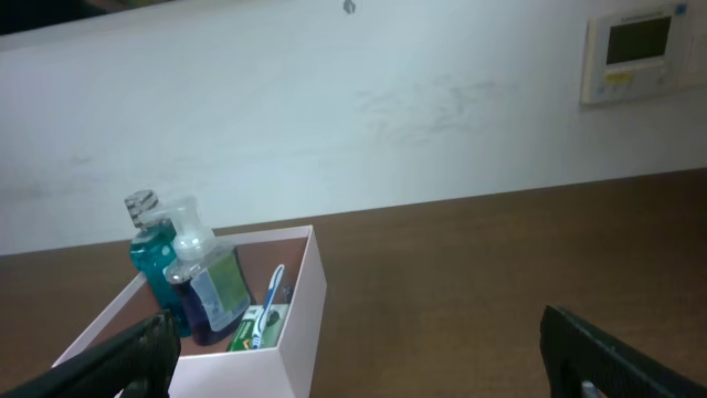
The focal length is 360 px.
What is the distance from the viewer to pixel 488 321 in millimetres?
374

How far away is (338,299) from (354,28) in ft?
1.334

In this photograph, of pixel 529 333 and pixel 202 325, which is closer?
pixel 529 333

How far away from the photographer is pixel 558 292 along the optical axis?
396mm

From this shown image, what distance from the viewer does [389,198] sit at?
2.186 ft

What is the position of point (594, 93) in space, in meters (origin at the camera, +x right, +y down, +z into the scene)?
(0.389, -0.166, 0.565)

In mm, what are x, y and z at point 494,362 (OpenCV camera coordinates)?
(133, 152, 329)

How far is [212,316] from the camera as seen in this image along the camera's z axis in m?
0.401

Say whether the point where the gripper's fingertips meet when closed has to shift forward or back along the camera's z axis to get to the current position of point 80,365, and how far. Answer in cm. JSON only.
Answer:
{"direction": "back", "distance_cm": 2.9}

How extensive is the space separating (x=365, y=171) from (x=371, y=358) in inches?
14.12

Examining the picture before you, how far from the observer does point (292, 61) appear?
0.581 m

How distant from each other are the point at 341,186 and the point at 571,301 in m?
0.400

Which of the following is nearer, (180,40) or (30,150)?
(180,40)

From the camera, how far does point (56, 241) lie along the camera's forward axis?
74.0 cm

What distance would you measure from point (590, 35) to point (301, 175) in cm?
51.2

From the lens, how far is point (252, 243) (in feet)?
1.495

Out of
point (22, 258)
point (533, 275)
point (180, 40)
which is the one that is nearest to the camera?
point (533, 275)

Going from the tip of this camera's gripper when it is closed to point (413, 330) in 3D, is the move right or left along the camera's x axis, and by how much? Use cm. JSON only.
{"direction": "right", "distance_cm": 6.7}

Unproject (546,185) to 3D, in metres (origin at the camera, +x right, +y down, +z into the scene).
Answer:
(0.351, -0.022, 0.639)

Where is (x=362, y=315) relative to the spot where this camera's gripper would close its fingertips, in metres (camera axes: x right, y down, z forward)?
(0.015, 0.101, 0.319)

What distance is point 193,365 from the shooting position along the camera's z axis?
280 millimetres

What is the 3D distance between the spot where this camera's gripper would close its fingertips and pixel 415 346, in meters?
0.296

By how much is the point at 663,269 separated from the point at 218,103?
66.4 centimetres

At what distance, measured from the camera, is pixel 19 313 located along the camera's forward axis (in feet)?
1.744

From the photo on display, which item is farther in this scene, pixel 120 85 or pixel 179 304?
pixel 120 85

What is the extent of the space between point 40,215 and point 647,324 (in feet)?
3.244

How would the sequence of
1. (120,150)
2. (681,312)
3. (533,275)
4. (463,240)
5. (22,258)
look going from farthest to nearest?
(22,258) > (120,150) > (463,240) > (533,275) > (681,312)
